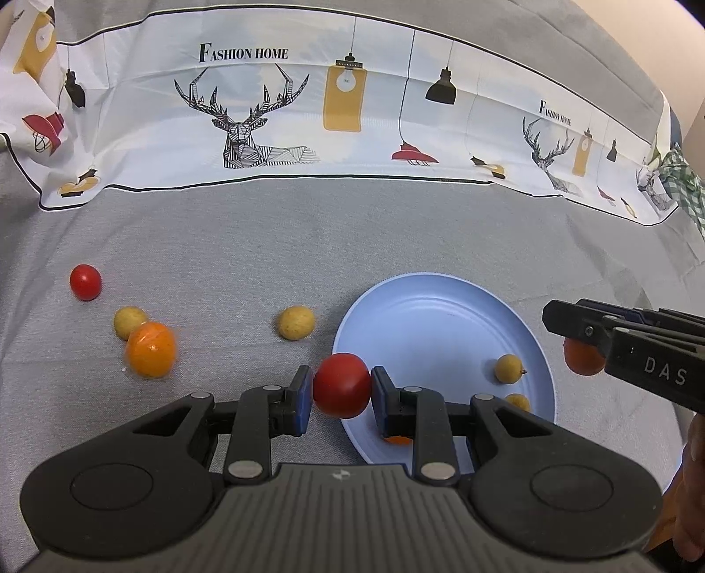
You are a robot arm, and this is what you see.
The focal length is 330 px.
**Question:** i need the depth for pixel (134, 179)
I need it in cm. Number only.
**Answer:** 31.6

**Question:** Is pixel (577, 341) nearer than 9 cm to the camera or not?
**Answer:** No.

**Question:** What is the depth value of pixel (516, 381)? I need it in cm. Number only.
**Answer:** 25.5

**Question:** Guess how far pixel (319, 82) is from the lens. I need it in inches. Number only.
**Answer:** 16.5

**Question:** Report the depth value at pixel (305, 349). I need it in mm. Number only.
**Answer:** 257

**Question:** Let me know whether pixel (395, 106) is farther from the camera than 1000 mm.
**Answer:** No.

